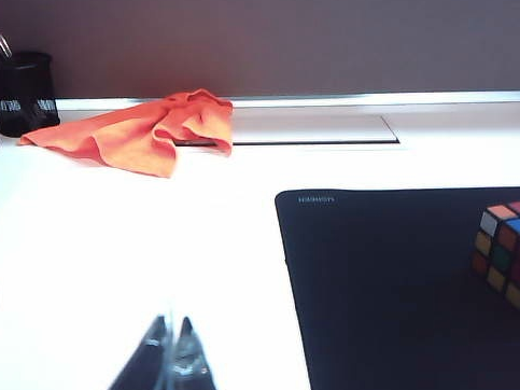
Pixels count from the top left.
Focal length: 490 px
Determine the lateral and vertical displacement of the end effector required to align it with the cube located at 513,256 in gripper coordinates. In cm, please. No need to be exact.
22 right / 17 down
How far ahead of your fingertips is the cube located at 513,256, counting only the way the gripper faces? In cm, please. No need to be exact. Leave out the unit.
21
